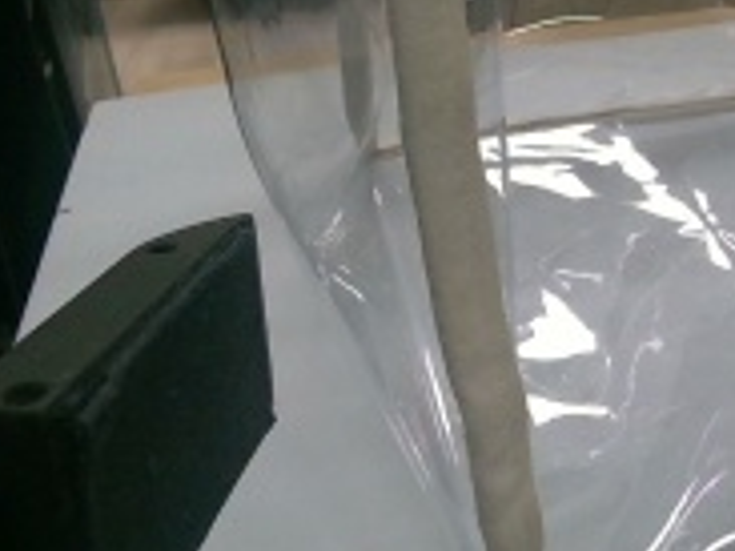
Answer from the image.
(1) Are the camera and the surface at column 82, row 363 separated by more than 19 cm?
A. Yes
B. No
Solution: B. No
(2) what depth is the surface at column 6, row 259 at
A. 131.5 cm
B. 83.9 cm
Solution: A. 131.5 cm
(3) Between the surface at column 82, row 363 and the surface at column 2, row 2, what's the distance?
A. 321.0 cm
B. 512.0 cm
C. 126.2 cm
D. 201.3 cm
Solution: C. 126.2 cm
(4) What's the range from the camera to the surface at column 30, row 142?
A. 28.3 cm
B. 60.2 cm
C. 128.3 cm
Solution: C. 128.3 cm
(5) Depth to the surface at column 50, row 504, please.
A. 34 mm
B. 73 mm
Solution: B. 73 mm
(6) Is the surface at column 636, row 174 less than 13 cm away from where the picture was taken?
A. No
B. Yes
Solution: A. No
